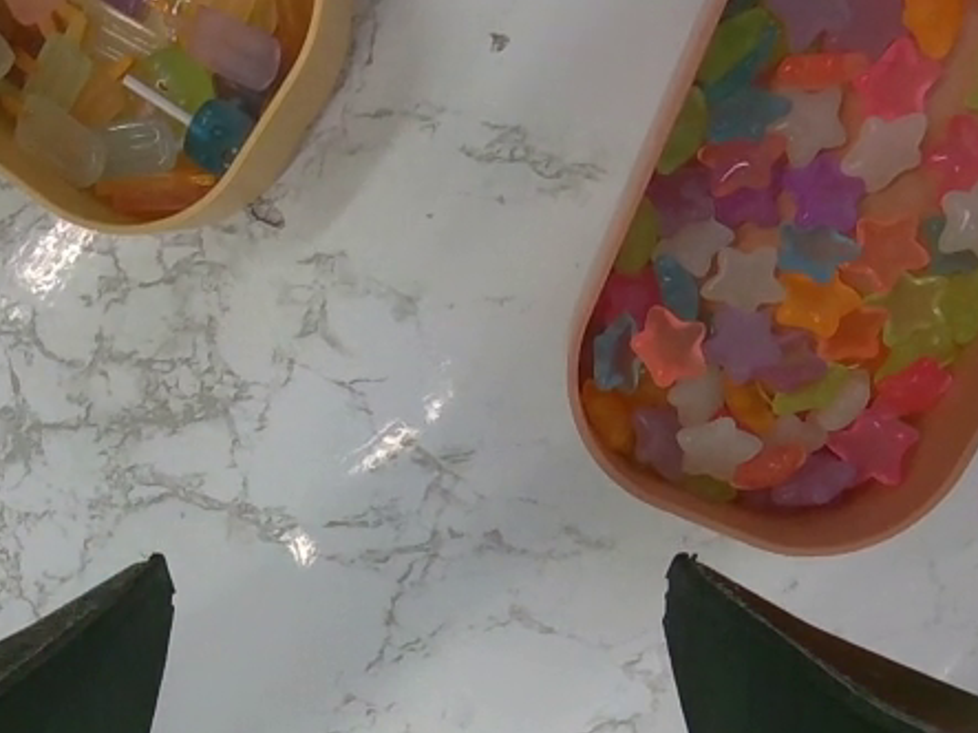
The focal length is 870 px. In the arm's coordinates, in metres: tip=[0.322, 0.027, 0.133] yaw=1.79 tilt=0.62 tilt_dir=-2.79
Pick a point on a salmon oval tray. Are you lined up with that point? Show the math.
Salmon oval tray: pixel (831, 533)
Going straight down, the gripper lands at: (460, 439)
Offset right in the image ≈ 0.100 m
Offset up in the image ≈ -0.016 m
Image right, in the arm's axes = (cos(yaw), sin(yaw)) = (cos(1.79), sin(1.79)) = (-0.217, 0.976)
Image up, in the arm's axes = (-sin(yaw), cos(yaw)) = (-0.976, -0.217)
Move = offset right × image right + offset up × image up = 0.100 × (-0.217, 0.976) + (-0.016) × (-0.976, -0.217) = (-0.006, 0.101) m
New position = tip + move = (0.322, 0.027) + (-0.006, 0.101) = (0.316, 0.128) m
Length of the move = √((-0.006)² + 0.101²) = 0.101 m
Lined up (within 0.02 m)? 0.101 ≥ 0.02, so no
